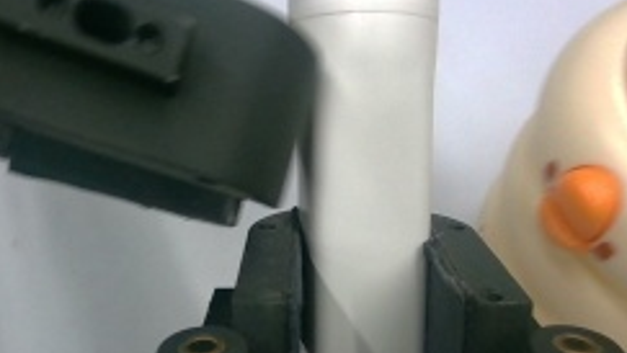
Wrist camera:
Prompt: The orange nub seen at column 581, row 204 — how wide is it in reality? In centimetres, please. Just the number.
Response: 1.5

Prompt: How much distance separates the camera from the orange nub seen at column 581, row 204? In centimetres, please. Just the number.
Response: 12.2

